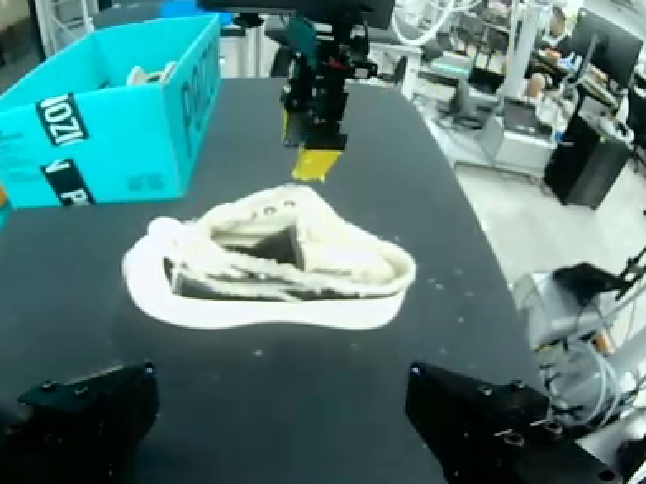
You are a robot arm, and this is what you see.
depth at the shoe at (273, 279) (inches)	10.0
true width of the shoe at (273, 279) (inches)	4.4
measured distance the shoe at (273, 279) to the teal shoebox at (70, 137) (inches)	11.7
